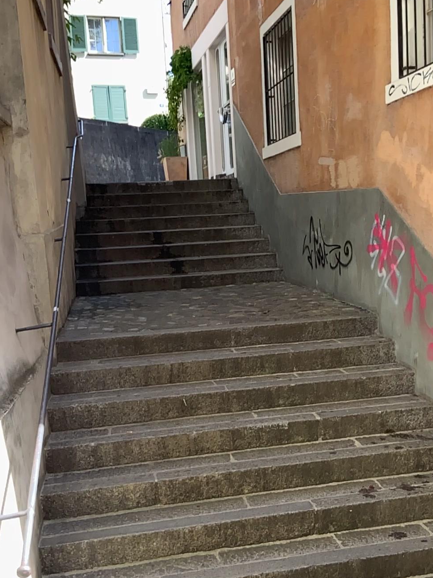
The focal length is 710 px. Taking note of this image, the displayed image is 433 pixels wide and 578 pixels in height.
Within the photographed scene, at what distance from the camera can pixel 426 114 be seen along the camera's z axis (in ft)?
15.1

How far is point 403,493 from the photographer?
4084mm

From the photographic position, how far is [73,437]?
445 centimetres

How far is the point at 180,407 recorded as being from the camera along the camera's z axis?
4706 millimetres

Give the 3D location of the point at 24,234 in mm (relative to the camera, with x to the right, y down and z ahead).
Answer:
(-1349, -381, 5063)

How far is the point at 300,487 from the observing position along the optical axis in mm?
4159

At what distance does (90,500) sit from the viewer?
408 cm

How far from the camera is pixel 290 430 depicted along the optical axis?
4558 mm

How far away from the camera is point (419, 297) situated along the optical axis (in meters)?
4.84

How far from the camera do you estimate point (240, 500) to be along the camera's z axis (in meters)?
4.07
